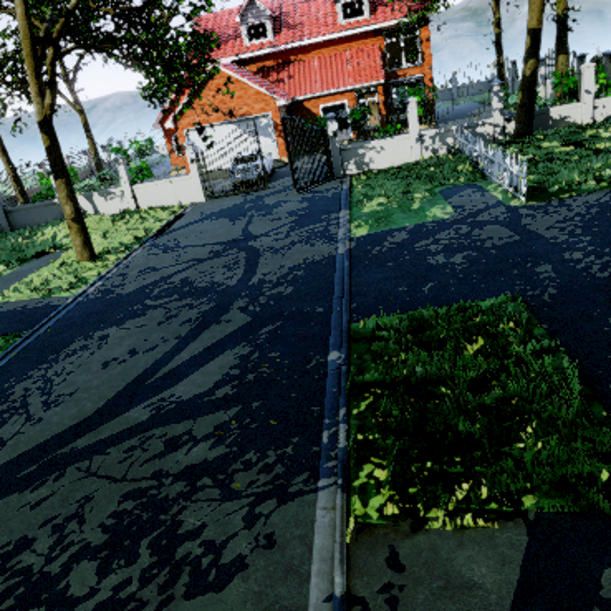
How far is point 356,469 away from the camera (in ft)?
18.9

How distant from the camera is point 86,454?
6.82 meters

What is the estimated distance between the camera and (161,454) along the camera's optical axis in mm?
6566

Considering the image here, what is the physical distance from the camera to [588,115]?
846 inches

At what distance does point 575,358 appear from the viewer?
683 centimetres

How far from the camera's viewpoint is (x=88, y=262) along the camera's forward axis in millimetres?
16327

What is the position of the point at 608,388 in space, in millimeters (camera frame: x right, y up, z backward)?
(3409, -943, -6157)

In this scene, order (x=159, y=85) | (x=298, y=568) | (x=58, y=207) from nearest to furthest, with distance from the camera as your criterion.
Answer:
1. (x=298, y=568)
2. (x=159, y=85)
3. (x=58, y=207)

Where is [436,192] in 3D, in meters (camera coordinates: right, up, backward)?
(4.05, 3.51, -16.89)

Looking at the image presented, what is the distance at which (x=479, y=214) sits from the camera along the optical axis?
13.5 meters

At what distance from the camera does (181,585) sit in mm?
4689

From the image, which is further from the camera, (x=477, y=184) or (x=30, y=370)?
(x=477, y=184)

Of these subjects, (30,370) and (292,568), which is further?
(30,370)

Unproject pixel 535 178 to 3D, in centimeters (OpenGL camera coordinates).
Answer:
(619, 343, -1474)

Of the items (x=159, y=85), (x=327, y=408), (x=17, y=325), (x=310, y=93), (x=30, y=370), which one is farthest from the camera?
(x=310, y=93)

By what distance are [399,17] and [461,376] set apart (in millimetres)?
31110

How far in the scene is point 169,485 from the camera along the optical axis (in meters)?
5.98

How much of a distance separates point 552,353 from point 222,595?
503cm

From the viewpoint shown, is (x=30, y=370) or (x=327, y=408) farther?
(x=30, y=370)

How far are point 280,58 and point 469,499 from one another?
33851 millimetres

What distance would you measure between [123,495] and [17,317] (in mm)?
8615

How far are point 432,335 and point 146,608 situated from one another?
17.3 feet

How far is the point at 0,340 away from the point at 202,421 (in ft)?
22.8
